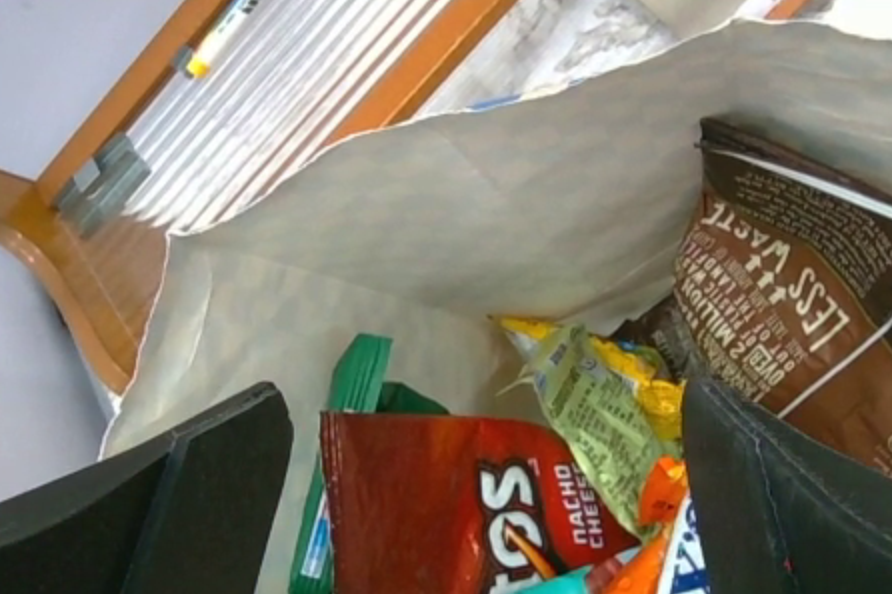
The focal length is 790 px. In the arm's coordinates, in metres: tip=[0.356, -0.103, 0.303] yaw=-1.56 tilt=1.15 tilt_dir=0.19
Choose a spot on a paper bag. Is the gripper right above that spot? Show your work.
Paper bag: pixel (477, 201)
Spot straight below the gripper: (645, 440)
Error right in the image ≈ -0.034 m
Error up in the image ≈ 0.070 m
Image right, in the arm's axes = (cos(yaw), sin(yaw)) = (cos(-1.56), sin(-1.56)) = (0.011, -1.000)
Image up, in the arm's axes = (-sin(yaw), cos(yaw)) = (1.000, 0.011)
Move = error right × image right + error up × image up = -0.034 × (0.011, -1.000) + 0.070 × (1.000, 0.011) = (0.070, 0.035) m
Goal = tip + move = (0.356, -0.103) + (0.070, 0.035) = (0.426, -0.068) m
Length of the move = √(0.070² + 0.035²) = 0.078 m
Lined up (within 0.02 m)? 0.078 ≥ 0.02, so no
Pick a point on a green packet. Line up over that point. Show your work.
Green packet: pixel (319, 579)
Spot straight below the gripper: (645, 440)
Error right in the image ≈ -0.089 m
Error up in the image ≈ -0.043 m
Image right, in the arm's axes = (cos(yaw), sin(yaw)) = (cos(-1.56), sin(-1.56)) = (0.011, -1.000)
Image up, in the arm's axes = (-sin(yaw), cos(yaw)) = (1.000, 0.011)
Move = error right × image right + error up × image up = -0.089 × (0.011, -1.000) + (-0.043) × (1.000, 0.011) = (-0.044, 0.089) m
Goal = tip + move = (0.356, -0.103) + (-0.044, 0.089) = (0.312, -0.014) m
Length of the move = √((-0.044)² + 0.089²) = 0.099 m
Lined up before moving (within 0.02 m)? 0.099 ≥ 0.02, so no
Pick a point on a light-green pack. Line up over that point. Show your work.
Light-green pack: pixel (605, 413)
Spot straight below the gripper: (645, 440)
Error right in the image ≈ -0.030 m
Error up in the image ≈ 0.016 m
Image right, in the arm's axes = (cos(yaw), sin(yaw)) = (cos(-1.56), sin(-1.56)) = (0.011, -1.000)
Image up, in the arm's axes = (-sin(yaw), cos(yaw)) = (1.000, 0.011)
Move = error right × image right + error up × image up = -0.030 × (0.011, -1.000) + 0.016 × (1.000, 0.011) = (0.016, 0.030) m
Goal = tip + move = (0.356, -0.103) + (0.016, 0.030) = (0.372, -0.073) m
Length of the move = √(0.016² + 0.030²) = 0.034 m
Lined up before moving (within 0.02 m)? 0.034 ≥ 0.02, so no
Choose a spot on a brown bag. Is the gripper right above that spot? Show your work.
Brown bag: pixel (855, 331)
Spot straight below the gripper: (645, 440)
Error right in the image ≈ 0.072 m
Error up in the image ≈ 0.033 m
Image right, in the arm's axes = (cos(yaw), sin(yaw)) = (cos(-1.56), sin(-1.56)) = (0.011, -1.000)
Image up, in the arm's axes = (-sin(yaw), cos(yaw)) = (1.000, 0.011)
Move = error right × image right + error up × image up = 0.072 × (0.011, -1.000) + 0.033 × (1.000, 0.011) = (0.034, -0.072) m
Goal = tip + move = (0.356, -0.103) + (0.034, -0.072) = (0.390, -0.175) m
Length of the move = √(0.034² + (-0.072)²) = 0.080 m
Lined up (within 0.02 m)? 0.080 ≥ 0.02, so no
